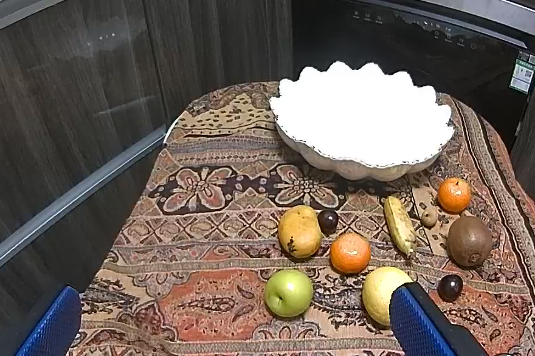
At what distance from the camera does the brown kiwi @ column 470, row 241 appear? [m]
It's about 0.355m away.

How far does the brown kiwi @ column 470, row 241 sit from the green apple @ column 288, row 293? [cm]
About 21.8cm apart.

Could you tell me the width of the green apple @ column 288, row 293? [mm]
Roughly 48mm.

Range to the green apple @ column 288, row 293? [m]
The green apple @ column 288, row 293 sits about 0.344m away.

